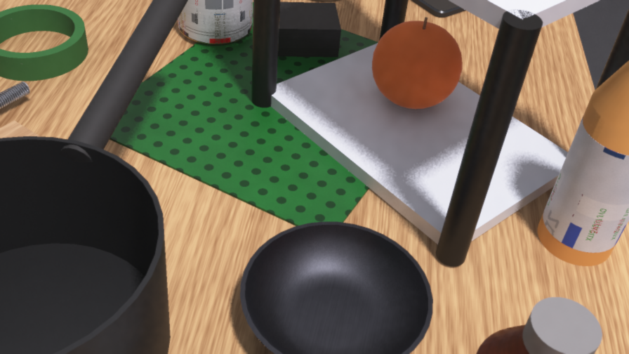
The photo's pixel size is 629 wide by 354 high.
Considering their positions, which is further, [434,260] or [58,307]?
[434,260]

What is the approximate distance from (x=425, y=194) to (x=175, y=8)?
23.2cm

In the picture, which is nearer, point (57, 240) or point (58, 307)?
point (58, 307)

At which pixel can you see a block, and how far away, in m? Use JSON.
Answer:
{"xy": [309, 29], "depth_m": 0.671}

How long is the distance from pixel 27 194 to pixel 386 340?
0.817 ft

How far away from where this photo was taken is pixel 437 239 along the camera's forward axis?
0.519 meters

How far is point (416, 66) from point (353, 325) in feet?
0.733

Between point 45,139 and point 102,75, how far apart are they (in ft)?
0.746

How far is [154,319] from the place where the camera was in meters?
0.386

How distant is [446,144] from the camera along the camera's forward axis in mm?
588

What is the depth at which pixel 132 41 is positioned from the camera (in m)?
0.491

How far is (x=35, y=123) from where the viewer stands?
59.1 cm

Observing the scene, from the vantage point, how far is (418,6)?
78.7 centimetres

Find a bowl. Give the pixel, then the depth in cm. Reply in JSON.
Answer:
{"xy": [335, 292], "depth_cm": 47.8}

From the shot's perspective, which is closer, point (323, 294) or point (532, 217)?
point (323, 294)

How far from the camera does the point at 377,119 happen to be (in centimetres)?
60.6

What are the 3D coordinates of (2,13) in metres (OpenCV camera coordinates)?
(-0.293, -0.153, 0.667)

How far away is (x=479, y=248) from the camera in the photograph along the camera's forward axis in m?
0.524

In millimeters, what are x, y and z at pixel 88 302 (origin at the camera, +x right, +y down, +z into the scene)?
(-146, 81, 457)
